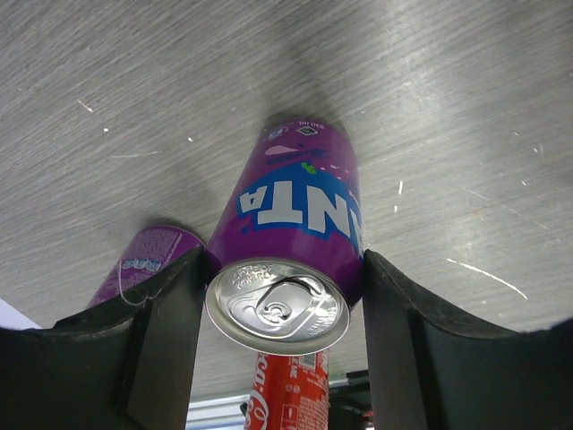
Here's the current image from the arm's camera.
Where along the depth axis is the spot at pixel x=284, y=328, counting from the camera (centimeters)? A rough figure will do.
13 cm, roughly.
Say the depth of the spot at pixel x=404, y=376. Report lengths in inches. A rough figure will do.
Around 3 in.
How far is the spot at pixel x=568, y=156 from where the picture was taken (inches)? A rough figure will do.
Approximately 8 in.
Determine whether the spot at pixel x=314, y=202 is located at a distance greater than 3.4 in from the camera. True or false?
True
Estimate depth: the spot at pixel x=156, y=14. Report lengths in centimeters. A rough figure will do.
About 18 cm from the camera.
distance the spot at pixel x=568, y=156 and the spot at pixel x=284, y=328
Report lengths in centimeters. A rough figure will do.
Best guess: 20 cm.
